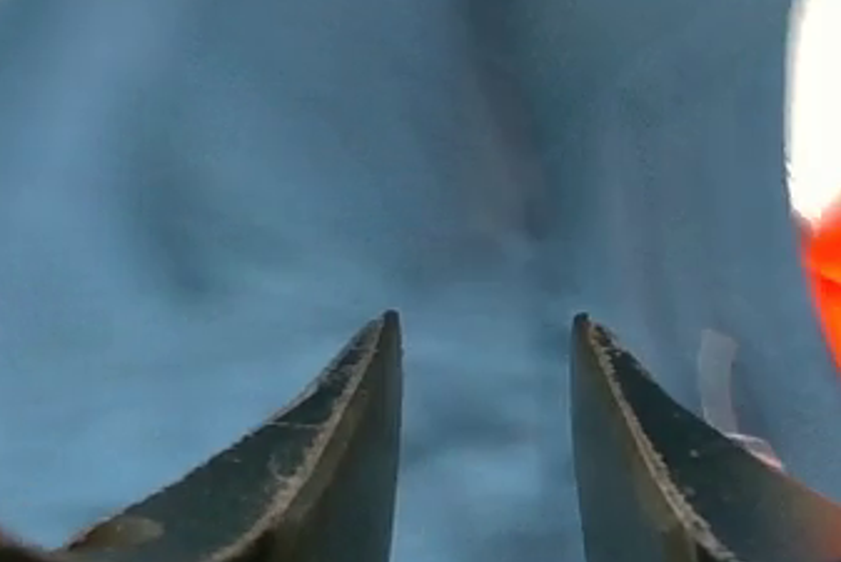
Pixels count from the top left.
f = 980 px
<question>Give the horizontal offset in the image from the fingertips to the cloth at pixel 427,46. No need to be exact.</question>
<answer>0.01 meters left</answer>
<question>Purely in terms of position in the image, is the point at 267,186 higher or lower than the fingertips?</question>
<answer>higher</answer>
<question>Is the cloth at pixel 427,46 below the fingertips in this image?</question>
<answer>no</answer>
